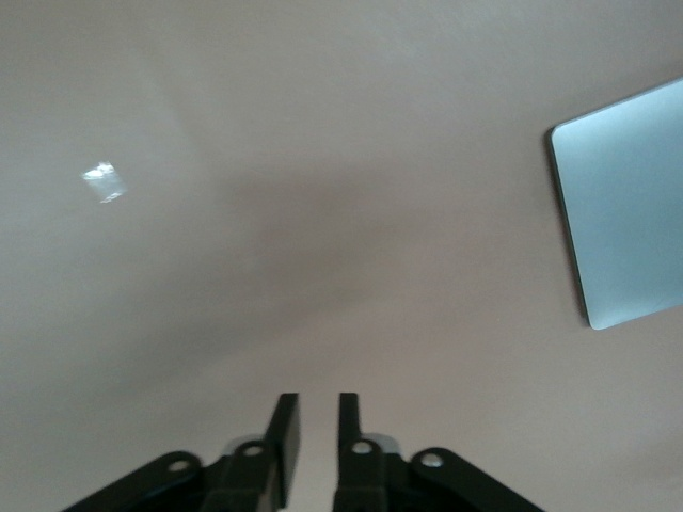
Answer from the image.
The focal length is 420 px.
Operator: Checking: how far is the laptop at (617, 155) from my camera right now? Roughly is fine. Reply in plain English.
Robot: Depth: 36cm.
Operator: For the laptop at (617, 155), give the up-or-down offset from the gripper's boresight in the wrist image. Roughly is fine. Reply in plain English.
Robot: Should be 14cm up.
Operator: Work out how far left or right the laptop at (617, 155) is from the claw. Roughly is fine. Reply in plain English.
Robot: Something like 25cm to the right.
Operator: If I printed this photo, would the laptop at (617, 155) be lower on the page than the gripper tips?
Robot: No.
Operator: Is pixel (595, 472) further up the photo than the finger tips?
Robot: No.
